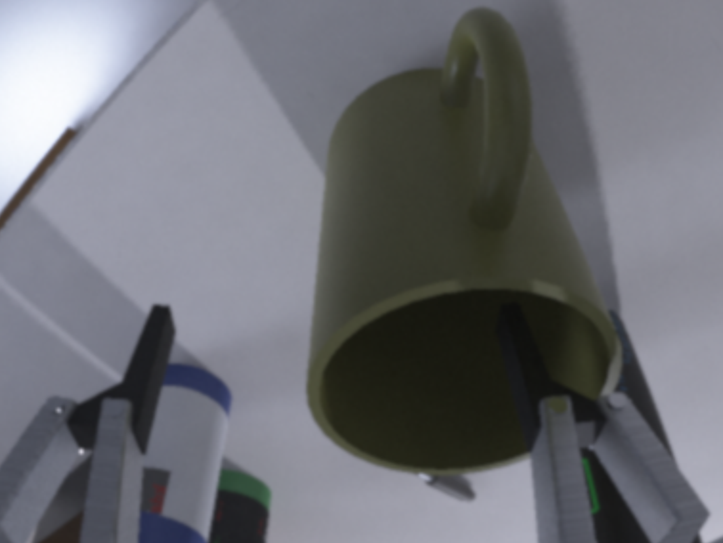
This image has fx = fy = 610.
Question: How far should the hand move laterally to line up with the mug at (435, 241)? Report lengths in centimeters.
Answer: right: 2.1 cm

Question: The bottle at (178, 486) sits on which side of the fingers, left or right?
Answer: left

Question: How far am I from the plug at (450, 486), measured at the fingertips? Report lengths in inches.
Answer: about 9.3 in

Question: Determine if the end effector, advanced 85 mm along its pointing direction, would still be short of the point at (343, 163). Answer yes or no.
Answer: no

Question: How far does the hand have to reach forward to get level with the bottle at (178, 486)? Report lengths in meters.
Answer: about 0.014 m

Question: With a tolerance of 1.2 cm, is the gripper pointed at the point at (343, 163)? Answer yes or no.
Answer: no

